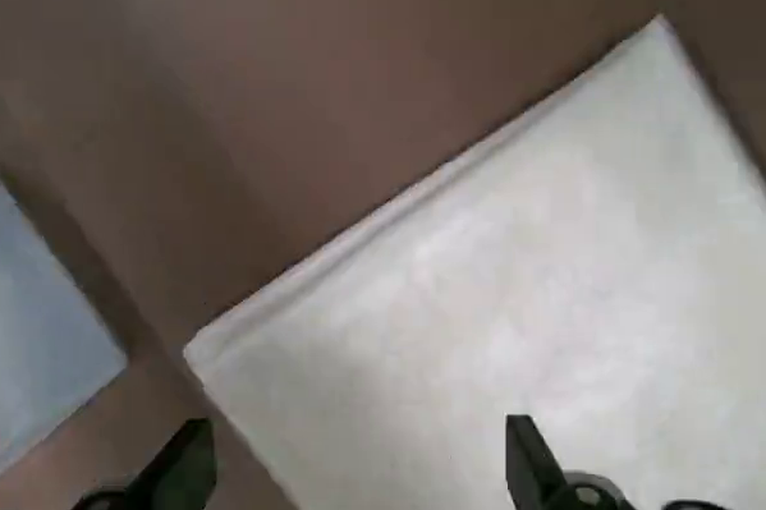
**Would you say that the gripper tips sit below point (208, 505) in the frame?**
no

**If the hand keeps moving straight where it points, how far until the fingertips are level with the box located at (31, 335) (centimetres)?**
24.4

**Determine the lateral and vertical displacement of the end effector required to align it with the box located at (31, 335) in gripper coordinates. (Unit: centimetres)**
29.0 left and 4.8 down

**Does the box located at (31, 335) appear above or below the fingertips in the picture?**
above

